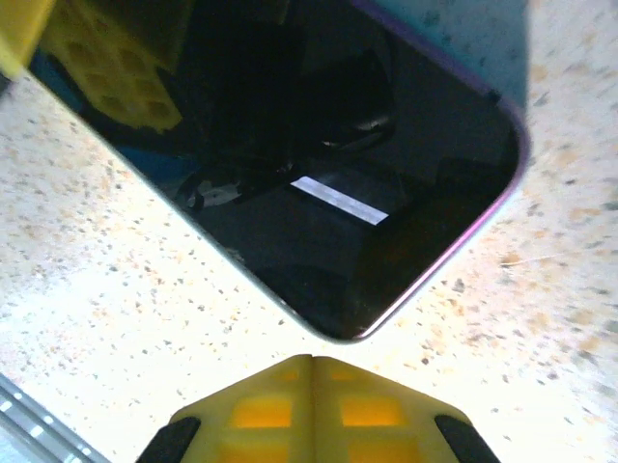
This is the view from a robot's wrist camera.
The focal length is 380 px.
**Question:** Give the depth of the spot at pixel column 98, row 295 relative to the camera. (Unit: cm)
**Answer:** 16.5 cm

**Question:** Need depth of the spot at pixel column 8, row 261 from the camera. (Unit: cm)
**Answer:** 19.0 cm

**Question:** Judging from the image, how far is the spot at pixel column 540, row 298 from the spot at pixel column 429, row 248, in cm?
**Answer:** 2.8 cm

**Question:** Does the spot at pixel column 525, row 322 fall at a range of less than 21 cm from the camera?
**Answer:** yes

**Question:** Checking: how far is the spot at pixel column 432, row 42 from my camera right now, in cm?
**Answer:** 8.0 cm

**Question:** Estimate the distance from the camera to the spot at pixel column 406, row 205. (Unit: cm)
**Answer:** 9.5 cm

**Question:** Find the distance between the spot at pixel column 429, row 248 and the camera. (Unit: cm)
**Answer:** 9.4 cm

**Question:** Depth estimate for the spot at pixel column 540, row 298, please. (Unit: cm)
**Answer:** 8.8 cm

